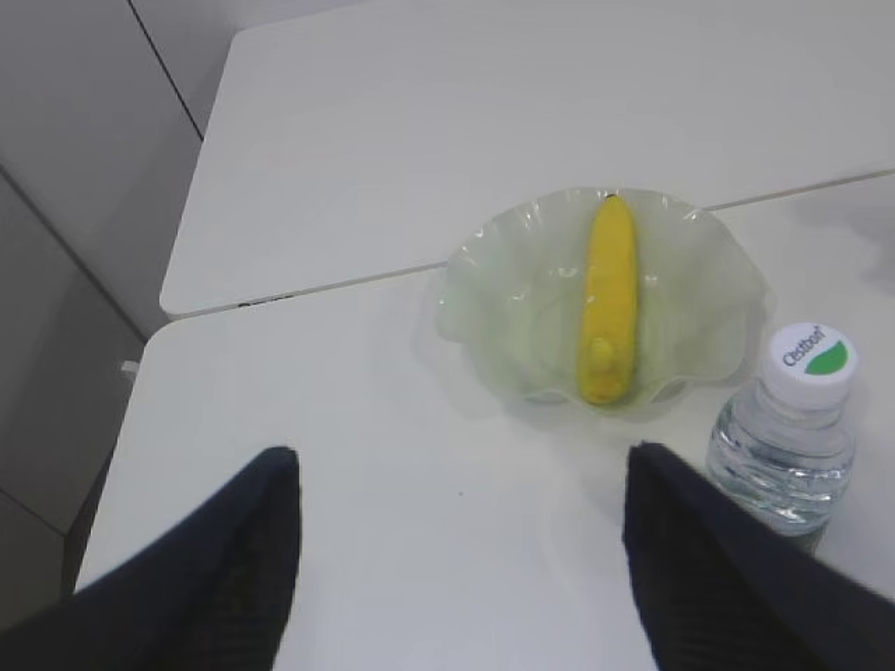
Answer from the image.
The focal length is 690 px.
left or right for the pale green plate at (513, 285)
=> right
The yellow banana at (610, 285) is on the left or the right of the end effector?
=> right
By how much should the gripper move forward to bring its tips level with the yellow banana at (610, 285)?
=> 36.2cm
How far forward until the jaws are level with the pale green plate at (513, 285)?
=> 41.3cm
